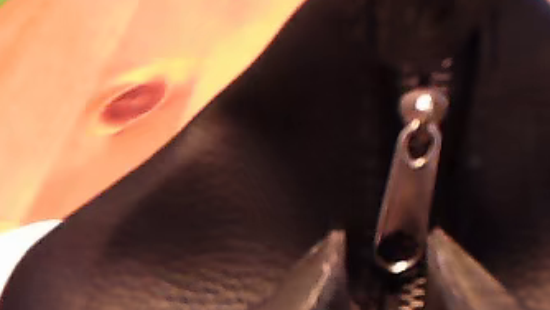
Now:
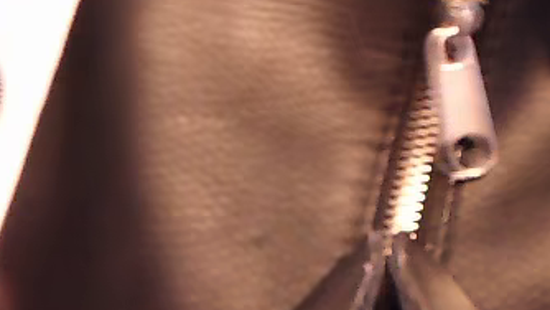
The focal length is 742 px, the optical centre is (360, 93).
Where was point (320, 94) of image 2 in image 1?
out of view
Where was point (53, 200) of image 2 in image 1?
out of view
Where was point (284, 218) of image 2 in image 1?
out of view
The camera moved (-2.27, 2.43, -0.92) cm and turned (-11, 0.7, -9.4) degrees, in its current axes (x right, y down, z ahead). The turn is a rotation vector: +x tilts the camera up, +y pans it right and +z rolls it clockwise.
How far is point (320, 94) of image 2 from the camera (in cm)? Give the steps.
Match in image 1: out of view, so can't triangulate
Depth by eye ~ 13.9 cm
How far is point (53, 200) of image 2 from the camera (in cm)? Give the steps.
Match in image 1: out of view, so can't triangulate
Depth by eye ~ 14.6 cm
